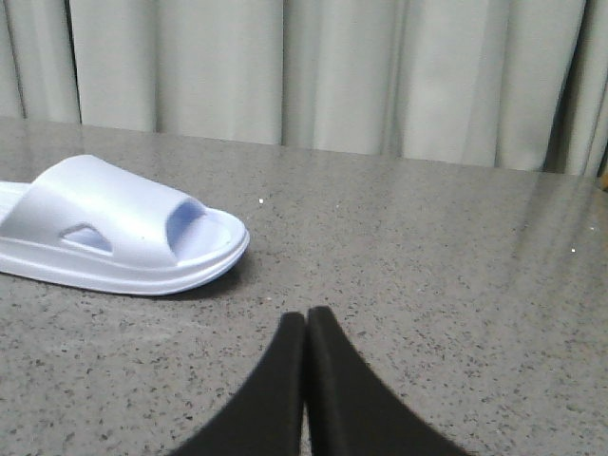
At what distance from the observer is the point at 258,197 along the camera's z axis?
448 millimetres

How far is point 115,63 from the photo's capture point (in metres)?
0.59

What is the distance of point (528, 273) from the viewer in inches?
14.05

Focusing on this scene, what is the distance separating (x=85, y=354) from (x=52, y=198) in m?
0.10

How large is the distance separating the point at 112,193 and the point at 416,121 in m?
0.44

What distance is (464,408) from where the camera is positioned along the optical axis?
0.22 m

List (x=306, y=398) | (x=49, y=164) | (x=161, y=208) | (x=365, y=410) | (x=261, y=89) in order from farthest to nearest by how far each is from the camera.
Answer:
(x=261, y=89) → (x=49, y=164) → (x=161, y=208) → (x=306, y=398) → (x=365, y=410)

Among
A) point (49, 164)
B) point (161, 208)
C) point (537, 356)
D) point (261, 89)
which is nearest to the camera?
point (537, 356)

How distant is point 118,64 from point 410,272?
1.510ft

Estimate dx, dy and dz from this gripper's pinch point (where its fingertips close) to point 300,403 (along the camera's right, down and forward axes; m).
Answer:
(-0.002, -0.002, -0.041)

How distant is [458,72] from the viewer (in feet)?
1.96

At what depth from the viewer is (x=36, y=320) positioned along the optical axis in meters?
0.25

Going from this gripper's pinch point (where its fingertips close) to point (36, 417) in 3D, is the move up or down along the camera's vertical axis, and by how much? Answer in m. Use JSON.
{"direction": "down", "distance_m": 0.051}

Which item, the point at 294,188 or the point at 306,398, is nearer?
the point at 306,398

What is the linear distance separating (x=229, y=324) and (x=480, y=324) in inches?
6.00

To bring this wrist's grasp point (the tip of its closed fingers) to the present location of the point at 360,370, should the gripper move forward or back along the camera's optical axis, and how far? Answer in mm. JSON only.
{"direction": "back", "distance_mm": 33}

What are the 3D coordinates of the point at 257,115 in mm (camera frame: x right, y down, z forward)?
(-66, -135, 614)

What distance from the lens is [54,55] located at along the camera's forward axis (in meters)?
0.58

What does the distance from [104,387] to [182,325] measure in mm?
54

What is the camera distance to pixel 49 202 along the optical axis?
0.27 meters

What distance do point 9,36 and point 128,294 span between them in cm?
47.9

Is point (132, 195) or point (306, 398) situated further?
point (132, 195)

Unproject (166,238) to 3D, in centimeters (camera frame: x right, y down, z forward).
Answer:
(-8.3, 1.2, 27.6)

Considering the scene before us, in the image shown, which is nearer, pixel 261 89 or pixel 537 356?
pixel 537 356

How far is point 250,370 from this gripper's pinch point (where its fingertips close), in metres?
0.13

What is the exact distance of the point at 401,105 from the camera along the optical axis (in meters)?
0.62

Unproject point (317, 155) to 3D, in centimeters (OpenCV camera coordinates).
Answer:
(1.3, -8.1, 59.9)
